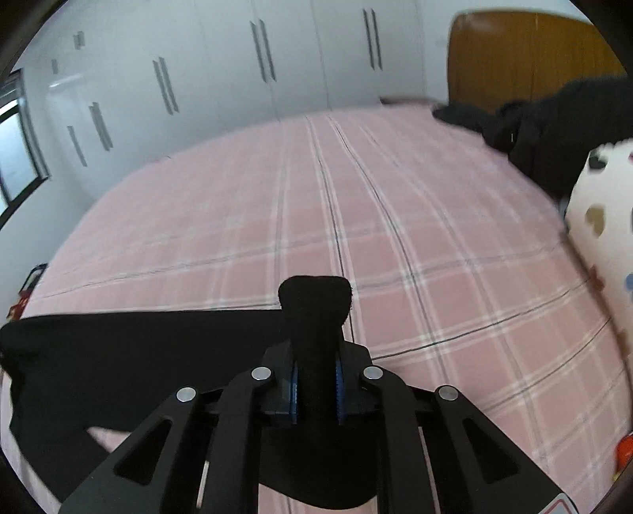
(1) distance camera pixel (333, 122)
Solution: 0.782 m
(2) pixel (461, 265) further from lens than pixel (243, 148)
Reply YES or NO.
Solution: NO
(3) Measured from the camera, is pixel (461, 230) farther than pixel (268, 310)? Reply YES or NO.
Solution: YES
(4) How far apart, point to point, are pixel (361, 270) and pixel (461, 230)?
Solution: 0.168 m
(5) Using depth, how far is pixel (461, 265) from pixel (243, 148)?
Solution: 0.739 m
